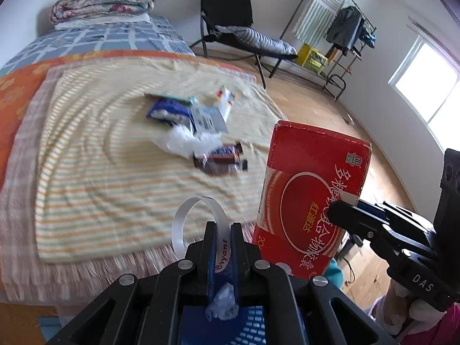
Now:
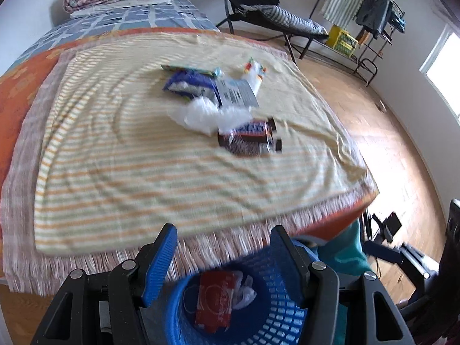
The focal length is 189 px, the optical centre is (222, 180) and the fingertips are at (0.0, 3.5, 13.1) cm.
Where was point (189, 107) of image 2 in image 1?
[170, 134]
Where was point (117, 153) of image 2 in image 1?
[110, 173]
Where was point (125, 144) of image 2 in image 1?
[115, 165]
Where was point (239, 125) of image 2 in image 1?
[211, 149]
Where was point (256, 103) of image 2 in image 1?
[225, 128]
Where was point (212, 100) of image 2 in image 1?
[188, 127]
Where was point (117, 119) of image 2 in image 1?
[106, 142]
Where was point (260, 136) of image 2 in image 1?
[229, 158]
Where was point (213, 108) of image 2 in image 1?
[190, 135]
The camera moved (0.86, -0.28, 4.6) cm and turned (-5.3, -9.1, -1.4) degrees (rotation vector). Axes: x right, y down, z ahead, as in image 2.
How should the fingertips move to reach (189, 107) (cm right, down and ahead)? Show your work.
Same point in image 1: (170, 134)
Lens distortion: too large to triangulate
Depth: about 21.4 cm
Right of the camera: about -4.0 cm
Down from the camera: about -8.7 cm
Offset = (right, down, depth) - fingertips = (-4.0, -8.7, 21.4) - (0.0, 3.5, 13.1) = (-4.0, -12.2, 8.3) cm
If I closed now, would that point be between the fingertips? no
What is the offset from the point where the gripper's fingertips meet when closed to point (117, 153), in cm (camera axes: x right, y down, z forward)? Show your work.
Same point in image 1: (110, 173)
Lens distortion: too large to triangulate
Depth: about 19.2 cm
Right of the camera: about -12.0 cm
Down from the camera: about -3.0 cm
Offset = (right, down, depth) - fingertips = (-12.0, -3.0, 19.2) - (0.0, 3.5, 13.1) = (-12.0, -6.5, 6.1) cm
If I closed now, would that point be between the fingertips? no
